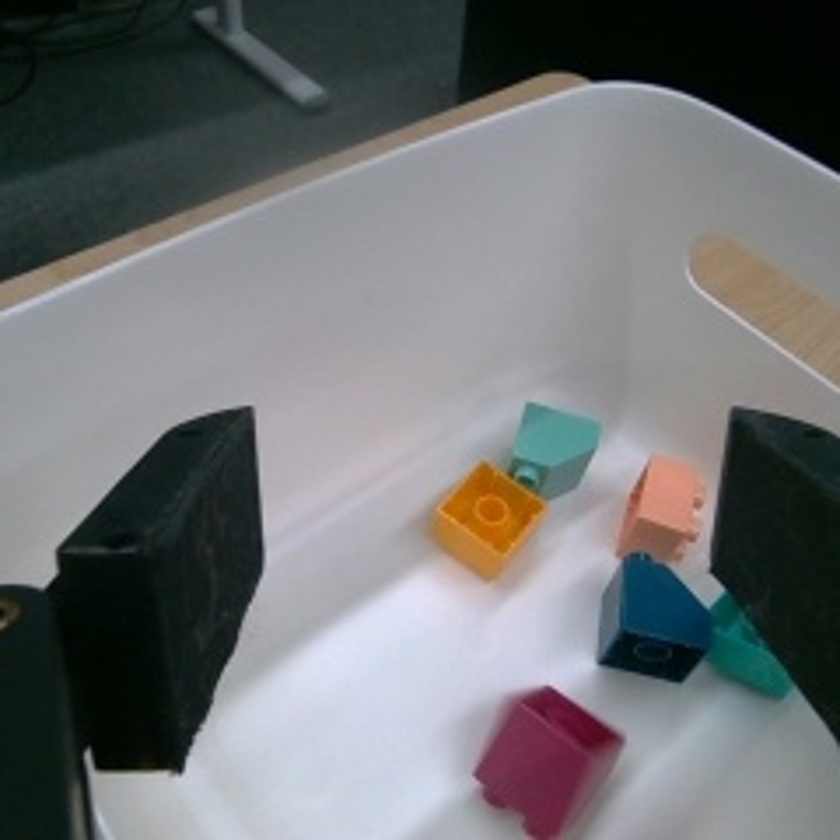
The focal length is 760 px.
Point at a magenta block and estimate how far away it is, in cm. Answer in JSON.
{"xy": [554, 750], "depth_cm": 22.2}
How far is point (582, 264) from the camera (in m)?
0.302
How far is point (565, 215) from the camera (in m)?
0.284
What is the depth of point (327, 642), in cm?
27.3
